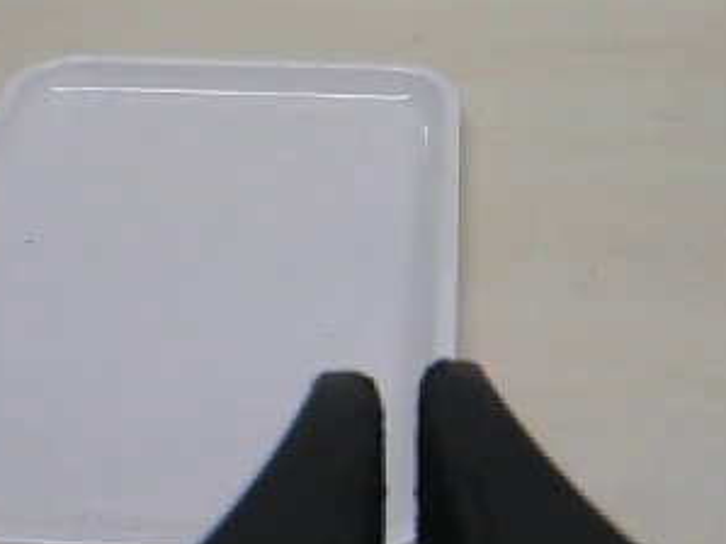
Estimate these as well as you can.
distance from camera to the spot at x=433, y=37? 58.7cm
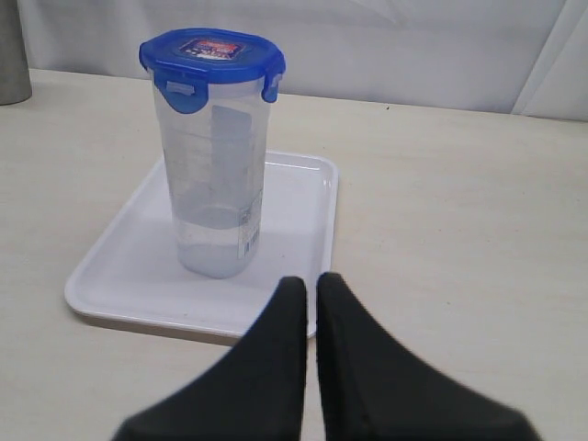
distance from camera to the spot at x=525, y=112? 71.3cm
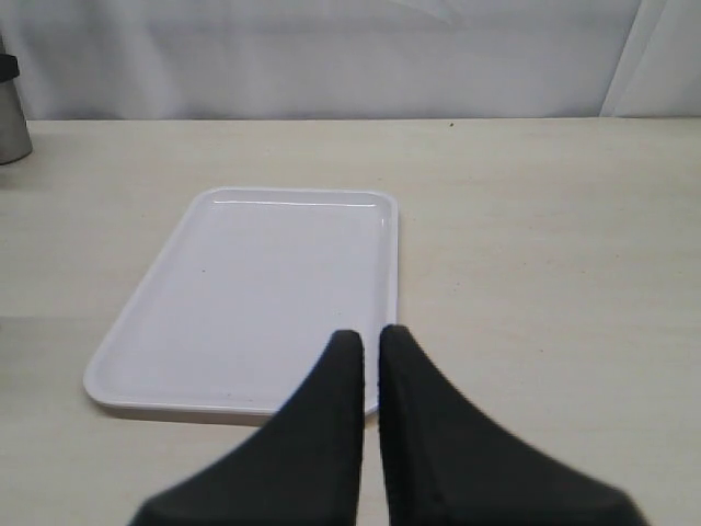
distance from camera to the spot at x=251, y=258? 47.2cm
